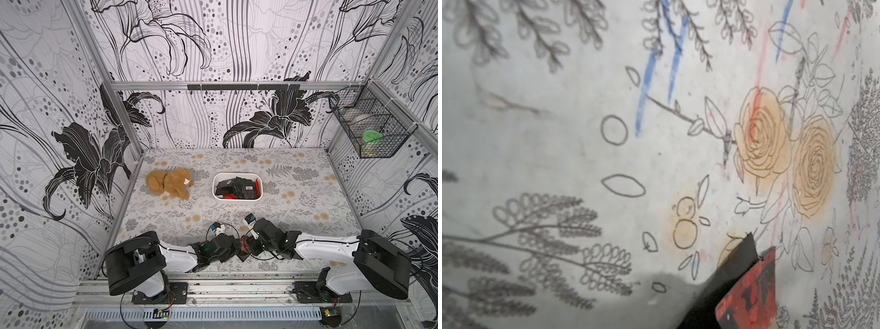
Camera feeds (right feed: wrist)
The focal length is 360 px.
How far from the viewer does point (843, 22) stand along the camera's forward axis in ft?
0.481

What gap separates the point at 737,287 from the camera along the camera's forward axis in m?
0.106

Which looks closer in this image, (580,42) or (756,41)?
(580,42)

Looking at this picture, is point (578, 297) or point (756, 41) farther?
point (756, 41)

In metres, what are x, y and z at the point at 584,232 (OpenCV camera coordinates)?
(-0.015, 0.013, 0.077)

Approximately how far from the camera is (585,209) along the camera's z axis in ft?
0.252

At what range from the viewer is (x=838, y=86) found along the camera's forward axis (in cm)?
15.0

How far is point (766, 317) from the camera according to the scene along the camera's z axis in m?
0.122

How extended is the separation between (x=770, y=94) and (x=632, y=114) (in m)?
0.054

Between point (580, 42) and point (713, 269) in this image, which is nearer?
point (580, 42)

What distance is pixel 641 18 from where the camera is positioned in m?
0.083

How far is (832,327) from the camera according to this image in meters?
0.175

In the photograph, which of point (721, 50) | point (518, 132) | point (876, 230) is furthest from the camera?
point (876, 230)

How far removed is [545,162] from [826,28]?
11.7cm

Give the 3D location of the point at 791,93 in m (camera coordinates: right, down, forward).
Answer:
(0.046, -0.023, 0.125)

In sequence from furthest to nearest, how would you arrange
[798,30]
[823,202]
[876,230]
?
[876,230]
[823,202]
[798,30]

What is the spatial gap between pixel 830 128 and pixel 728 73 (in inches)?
2.81

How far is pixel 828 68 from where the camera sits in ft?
0.465

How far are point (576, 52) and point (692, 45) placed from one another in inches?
1.23

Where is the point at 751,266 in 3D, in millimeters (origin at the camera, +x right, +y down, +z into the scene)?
(31, 32, 115)

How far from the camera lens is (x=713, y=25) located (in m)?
0.097

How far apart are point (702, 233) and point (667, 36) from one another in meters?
0.048

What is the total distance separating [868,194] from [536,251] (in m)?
0.184
